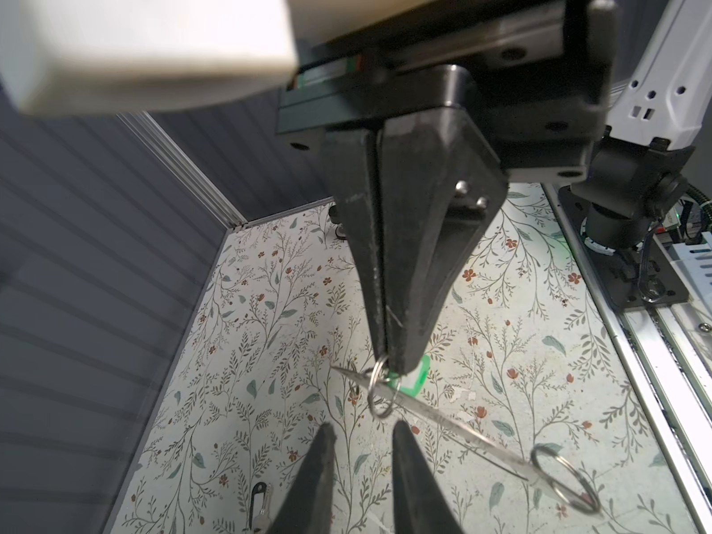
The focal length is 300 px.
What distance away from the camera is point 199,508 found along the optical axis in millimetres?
418

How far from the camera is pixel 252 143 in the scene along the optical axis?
67.6 cm

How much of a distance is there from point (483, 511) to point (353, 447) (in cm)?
15.5

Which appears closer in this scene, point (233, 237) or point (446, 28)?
point (446, 28)

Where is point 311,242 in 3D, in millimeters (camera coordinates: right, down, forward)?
(-94, -49, 639)

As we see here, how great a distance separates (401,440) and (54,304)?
2.046ft

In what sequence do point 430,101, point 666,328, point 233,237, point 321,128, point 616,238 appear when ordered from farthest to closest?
1. point 233,237
2. point 616,238
3. point 666,328
4. point 321,128
5. point 430,101

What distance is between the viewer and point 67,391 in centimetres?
47.3

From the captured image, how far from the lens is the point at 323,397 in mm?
434

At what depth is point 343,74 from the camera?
0.09 metres

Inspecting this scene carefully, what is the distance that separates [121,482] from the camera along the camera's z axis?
0.52m

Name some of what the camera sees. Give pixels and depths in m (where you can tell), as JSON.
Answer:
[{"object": "floral table", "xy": [231, 504], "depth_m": 0.403}, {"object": "green-tagged key", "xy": [412, 376]}]

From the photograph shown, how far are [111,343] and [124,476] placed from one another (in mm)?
214

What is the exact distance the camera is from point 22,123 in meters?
0.47

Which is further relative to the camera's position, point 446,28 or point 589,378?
point 589,378

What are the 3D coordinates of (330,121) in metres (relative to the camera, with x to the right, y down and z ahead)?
(-0.008, -0.043, 0.094)

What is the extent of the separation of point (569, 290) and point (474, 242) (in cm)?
34.8

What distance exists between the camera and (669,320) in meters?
0.32
